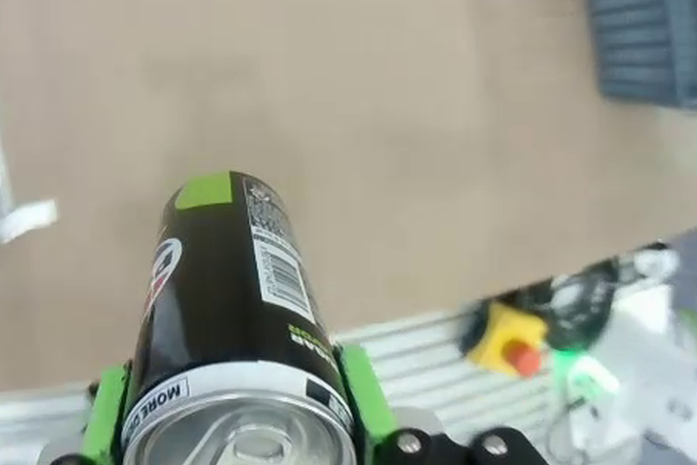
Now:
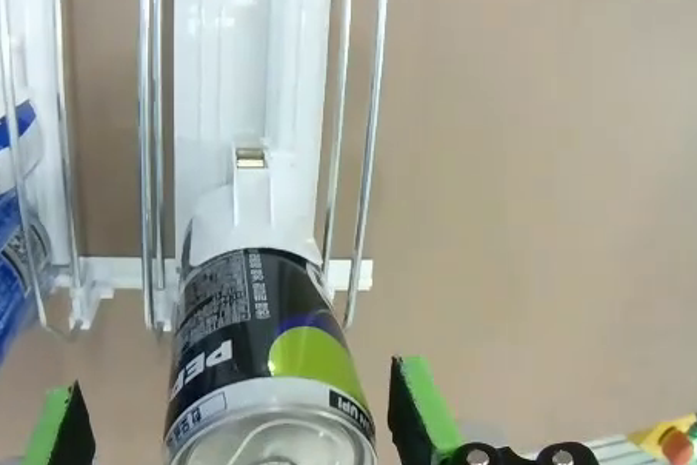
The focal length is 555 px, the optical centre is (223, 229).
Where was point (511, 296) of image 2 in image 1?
[158, 210]
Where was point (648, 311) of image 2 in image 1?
[310, 202]
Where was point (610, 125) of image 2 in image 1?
[184, 75]
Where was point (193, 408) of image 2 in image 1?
moved
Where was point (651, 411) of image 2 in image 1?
[390, 297]
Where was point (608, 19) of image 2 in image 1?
[157, 11]
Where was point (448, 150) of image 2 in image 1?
[69, 125]
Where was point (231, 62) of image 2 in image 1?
out of view
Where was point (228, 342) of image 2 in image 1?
moved
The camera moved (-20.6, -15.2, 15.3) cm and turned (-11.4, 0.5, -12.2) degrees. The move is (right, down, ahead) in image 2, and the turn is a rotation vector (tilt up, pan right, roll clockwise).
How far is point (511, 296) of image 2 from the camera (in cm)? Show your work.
Same point in image 1: (158, 210)
Lens distortion: too large to triangulate
Depth ≈ 28.5 cm
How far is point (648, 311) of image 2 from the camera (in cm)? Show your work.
Same point in image 1: (310, 202)
Lens distortion: too large to triangulate
Depth ≈ 29.6 cm
